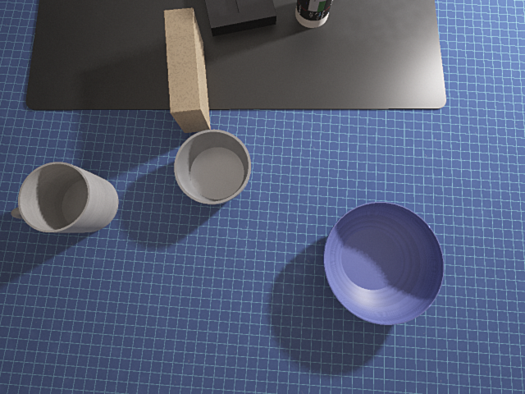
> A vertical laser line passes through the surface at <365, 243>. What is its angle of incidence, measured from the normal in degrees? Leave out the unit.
0
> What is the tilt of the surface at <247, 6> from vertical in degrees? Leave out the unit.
90
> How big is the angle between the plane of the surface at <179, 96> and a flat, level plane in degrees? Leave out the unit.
0
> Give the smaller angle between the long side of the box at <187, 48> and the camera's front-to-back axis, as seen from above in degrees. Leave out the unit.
8
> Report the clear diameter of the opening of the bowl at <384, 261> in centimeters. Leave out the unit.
16.0
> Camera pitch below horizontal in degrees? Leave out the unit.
81
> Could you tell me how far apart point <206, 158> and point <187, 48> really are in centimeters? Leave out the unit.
15.6
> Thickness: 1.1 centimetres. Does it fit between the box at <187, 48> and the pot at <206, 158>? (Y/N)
Y
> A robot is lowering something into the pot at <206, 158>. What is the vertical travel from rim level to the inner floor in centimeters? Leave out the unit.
4.1
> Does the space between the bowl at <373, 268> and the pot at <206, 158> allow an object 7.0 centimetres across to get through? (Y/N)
Y
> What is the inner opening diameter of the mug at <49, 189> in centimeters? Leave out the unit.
8.7
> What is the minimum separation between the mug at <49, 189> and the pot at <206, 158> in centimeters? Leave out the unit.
10.4
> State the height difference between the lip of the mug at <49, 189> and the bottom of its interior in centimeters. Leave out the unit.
7.3
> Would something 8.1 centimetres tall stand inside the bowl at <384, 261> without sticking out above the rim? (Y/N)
N
